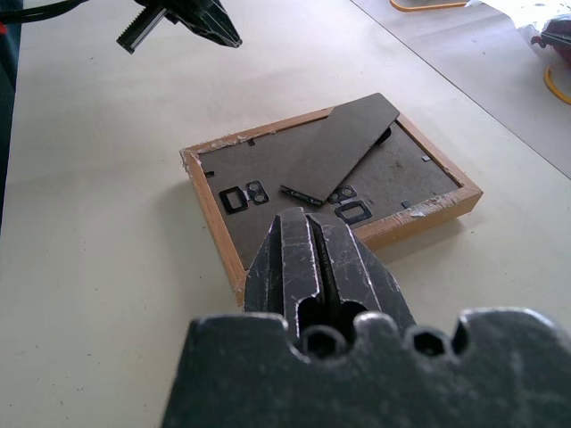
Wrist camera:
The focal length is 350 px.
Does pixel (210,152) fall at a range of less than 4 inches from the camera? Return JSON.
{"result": false}

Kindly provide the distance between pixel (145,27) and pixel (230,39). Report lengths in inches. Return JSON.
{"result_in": 2.6}

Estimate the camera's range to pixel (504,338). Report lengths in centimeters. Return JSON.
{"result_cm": 5.5}

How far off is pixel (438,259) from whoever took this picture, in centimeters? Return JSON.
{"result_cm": 22.7}

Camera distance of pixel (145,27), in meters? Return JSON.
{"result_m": 0.264}

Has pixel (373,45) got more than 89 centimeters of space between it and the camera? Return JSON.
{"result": false}

